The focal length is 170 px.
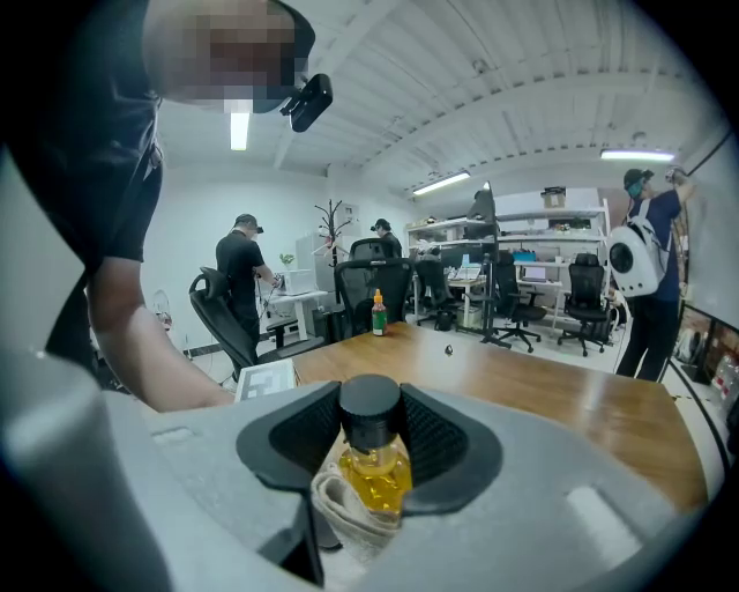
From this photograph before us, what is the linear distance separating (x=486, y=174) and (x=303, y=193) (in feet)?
11.210

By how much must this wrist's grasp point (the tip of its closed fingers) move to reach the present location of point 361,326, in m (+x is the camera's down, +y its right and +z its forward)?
(0.162, -0.057, 1.132)

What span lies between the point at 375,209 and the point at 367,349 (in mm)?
3479

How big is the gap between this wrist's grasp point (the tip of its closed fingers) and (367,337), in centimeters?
56.3

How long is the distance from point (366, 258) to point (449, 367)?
2.576 ft

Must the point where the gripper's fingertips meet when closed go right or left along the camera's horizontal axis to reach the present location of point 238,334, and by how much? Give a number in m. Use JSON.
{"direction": "left", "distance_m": 0.684}

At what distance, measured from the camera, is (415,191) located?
3.240 meters

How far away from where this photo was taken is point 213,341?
2.053 meters

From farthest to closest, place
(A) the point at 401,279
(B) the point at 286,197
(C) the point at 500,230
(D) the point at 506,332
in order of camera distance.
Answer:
(C) the point at 500,230 > (B) the point at 286,197 > (D) the point at 506,332 > (A) the point at 401,279

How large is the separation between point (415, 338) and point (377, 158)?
322.7 cm

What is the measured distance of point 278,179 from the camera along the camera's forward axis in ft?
7.757

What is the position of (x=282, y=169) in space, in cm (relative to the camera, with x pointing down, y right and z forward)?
(-213.1, -148.2, 236.8)

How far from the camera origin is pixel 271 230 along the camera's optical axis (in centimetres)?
240.2

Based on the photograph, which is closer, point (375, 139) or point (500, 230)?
point (375, 139)

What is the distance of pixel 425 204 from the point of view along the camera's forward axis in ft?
13.454

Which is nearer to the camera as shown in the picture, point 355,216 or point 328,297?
point 328,297

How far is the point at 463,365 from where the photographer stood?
1.358ft

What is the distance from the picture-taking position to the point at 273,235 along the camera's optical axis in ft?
7.942

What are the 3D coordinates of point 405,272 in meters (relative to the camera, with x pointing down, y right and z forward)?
(-0.158, 0.227, 1.117)

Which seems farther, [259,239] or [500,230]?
[500,230]

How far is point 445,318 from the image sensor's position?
8.316 ft

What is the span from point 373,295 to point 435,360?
2.389ft

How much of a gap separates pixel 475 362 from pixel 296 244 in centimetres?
281.3

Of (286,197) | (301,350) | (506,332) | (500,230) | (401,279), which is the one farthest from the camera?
(500,230)

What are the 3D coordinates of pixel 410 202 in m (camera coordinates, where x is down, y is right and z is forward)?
(-2.372, 1.002, 4.065)

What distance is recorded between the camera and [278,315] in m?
2.401

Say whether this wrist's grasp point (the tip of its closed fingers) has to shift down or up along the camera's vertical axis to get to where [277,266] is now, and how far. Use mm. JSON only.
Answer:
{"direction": "up", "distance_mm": 520}
